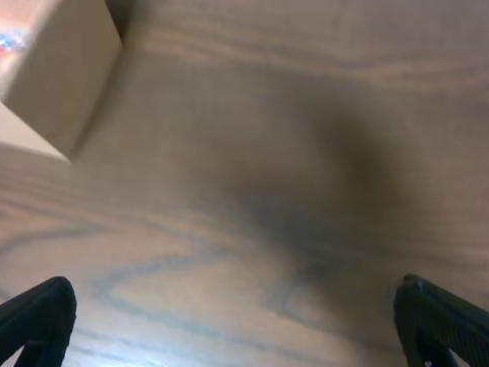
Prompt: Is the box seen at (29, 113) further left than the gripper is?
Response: yes

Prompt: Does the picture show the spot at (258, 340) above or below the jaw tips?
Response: Below.

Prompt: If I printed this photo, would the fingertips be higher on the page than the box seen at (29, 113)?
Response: No.

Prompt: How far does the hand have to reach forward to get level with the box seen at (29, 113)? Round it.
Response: 0.15 m forward.

